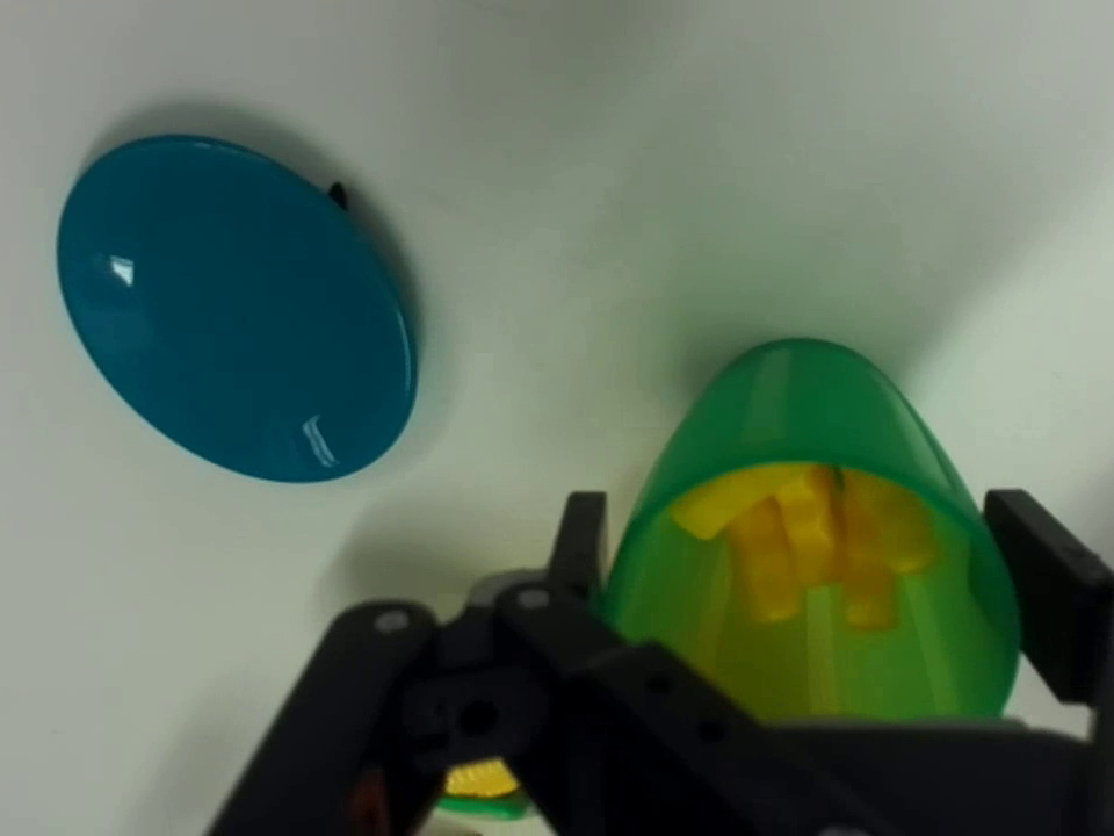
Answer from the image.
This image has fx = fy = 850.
Seen from the camera, which is farther off, the blue-green round lid or the green cup? -> blue-green round lid
Edge to edge, how wide is the blue-green round lid, in inches? Just the number. -> 3.8
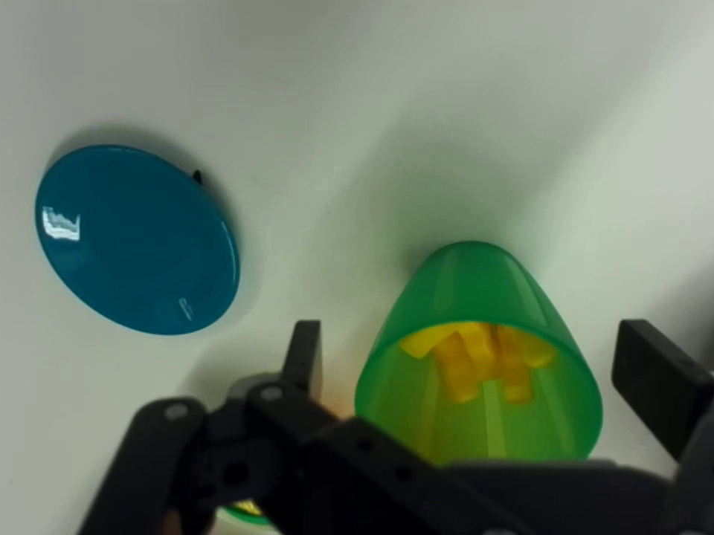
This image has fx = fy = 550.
Seen from the camera, which is farther off, the teal lid or the green cup? -> teal lid
Edge to edge, how wide is the teal lid, in inches? Just the number. -> 3.8
